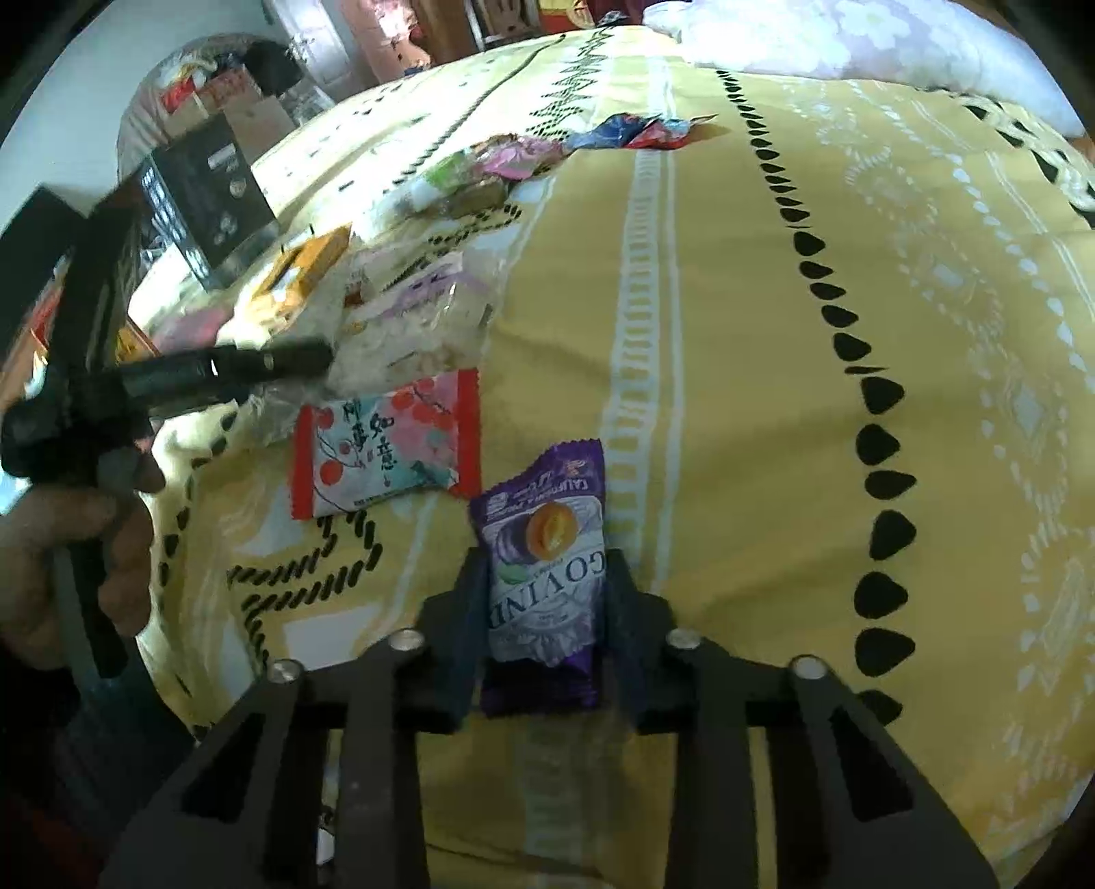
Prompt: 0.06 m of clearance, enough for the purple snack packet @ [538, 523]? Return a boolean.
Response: True

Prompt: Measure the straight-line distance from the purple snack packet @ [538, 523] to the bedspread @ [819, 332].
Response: 0.134 m.

